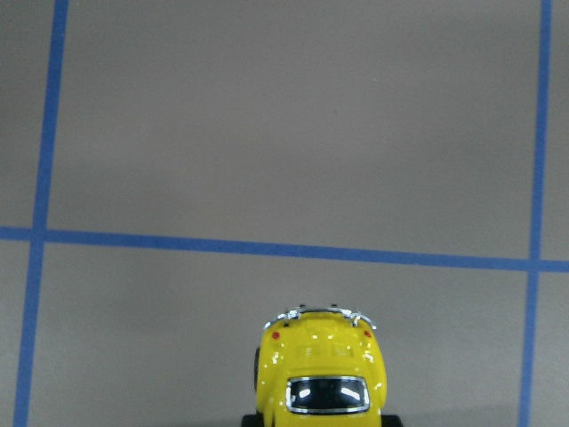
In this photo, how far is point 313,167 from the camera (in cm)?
32.6

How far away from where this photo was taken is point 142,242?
0.311 metres

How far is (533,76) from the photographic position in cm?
34.6

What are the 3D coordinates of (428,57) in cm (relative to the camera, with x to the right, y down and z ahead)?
(11.8, -12.8, 33.8)

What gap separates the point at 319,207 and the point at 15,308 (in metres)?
0.239

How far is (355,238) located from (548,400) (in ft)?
0.691

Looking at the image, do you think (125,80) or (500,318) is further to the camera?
(500,318)

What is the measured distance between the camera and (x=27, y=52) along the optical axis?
1.010 ft

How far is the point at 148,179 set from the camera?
0.314 metres

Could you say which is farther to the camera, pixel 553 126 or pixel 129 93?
pixel 553 126

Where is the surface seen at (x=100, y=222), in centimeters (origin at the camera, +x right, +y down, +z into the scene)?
(-13.9, 0.8, 30.9)

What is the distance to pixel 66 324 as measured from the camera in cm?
30.4

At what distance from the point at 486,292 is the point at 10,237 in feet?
1.222

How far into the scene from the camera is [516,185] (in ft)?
1.119

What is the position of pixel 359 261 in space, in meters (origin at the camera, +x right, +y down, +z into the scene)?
(0.060, 0.040, 0.327)

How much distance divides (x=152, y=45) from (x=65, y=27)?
0.066 m

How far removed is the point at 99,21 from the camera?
31.4 cm

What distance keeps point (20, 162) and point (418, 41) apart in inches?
12.85

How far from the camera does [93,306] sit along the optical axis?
0.306m

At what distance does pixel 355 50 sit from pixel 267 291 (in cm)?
20.6
